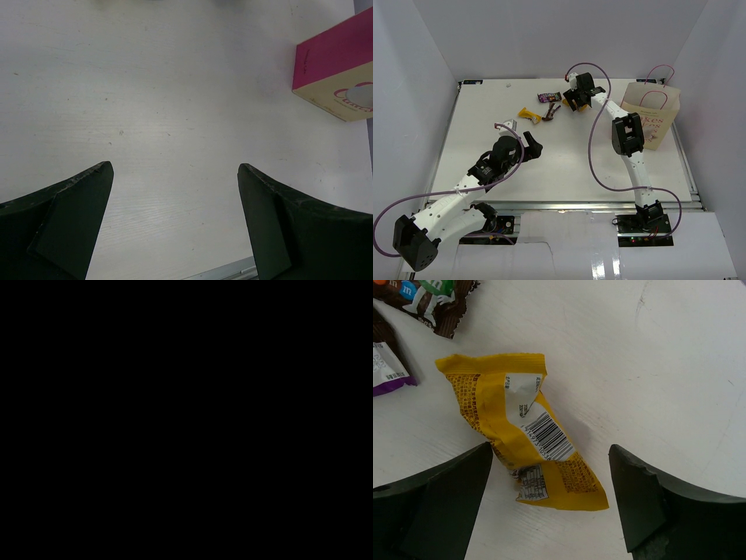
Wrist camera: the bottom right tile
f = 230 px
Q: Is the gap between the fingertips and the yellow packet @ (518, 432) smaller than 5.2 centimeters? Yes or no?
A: yes
